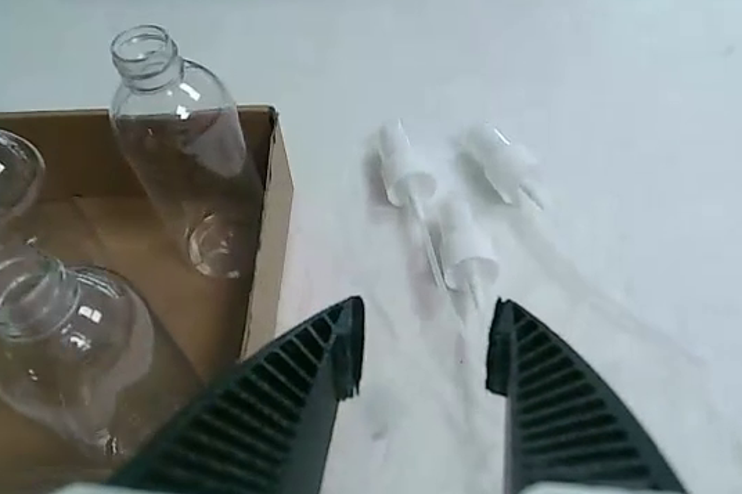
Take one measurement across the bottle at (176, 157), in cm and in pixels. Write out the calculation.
Physical span: about 4.4 cm
Edge pixels: (140, 180), (239, 120)
Apparent span = sqrt((239 - 140)^2 + (180 - 120)^2) = 116 px
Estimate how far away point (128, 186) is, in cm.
30.5
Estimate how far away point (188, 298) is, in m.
0.27
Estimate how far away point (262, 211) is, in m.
0.24
